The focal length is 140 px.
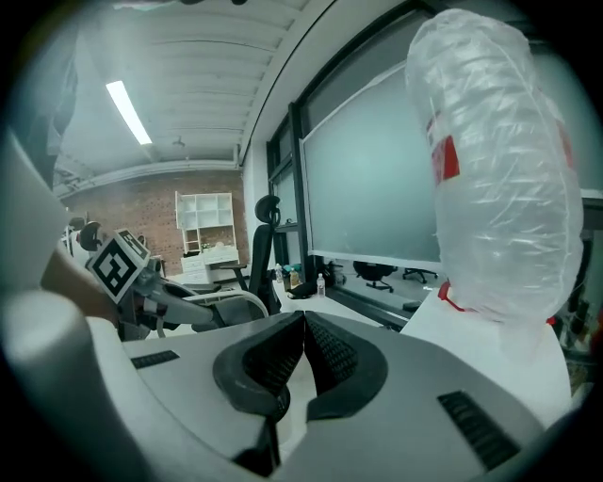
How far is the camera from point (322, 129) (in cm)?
110.8

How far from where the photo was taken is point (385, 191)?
754mm

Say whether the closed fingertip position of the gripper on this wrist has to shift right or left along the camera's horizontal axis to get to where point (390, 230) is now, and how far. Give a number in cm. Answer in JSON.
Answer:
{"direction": "right", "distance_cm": 50.7}

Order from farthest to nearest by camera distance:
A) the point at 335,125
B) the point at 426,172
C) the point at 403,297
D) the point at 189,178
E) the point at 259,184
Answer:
the point at 189,178, the point at 259,184, the point at 335,125, the point at 403,297, the point at 426,172

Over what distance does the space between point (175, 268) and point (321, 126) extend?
137.61 inches

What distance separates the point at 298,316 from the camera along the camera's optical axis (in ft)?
0.33

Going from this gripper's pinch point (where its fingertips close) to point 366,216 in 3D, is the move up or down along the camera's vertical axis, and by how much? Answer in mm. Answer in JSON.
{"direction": "up", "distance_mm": 209}

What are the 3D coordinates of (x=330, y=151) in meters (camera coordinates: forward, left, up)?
(1.086, -0.205, 0.752)

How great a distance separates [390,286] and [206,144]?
3.50 metres

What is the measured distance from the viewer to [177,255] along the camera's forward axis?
2325 mm

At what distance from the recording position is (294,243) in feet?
6.86

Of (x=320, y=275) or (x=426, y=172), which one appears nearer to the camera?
(x=426, y=172)

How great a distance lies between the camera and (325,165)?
1167mm

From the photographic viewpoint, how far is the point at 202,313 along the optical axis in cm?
17.1

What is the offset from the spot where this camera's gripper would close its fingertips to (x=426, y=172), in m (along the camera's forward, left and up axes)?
(0.432, -0.601, 0.383)

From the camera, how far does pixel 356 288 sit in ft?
3.79

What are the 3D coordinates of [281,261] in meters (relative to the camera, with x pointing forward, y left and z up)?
(2.345, 0.415, -0.367)

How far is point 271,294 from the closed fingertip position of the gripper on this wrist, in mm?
884

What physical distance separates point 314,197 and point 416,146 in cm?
97.4

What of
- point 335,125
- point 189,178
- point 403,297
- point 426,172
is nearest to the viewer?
point 426,172

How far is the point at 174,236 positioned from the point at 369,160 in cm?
345.5

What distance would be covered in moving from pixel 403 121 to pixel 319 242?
3.790ft

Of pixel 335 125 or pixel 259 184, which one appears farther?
pixel 259 184

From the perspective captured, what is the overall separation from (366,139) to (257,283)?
1130 millimetres

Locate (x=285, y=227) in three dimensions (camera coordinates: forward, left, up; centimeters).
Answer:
(186.4, 26.6, 16.0)

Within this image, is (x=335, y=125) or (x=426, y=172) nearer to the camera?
(x=426, y=172)

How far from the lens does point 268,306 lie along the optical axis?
847mm
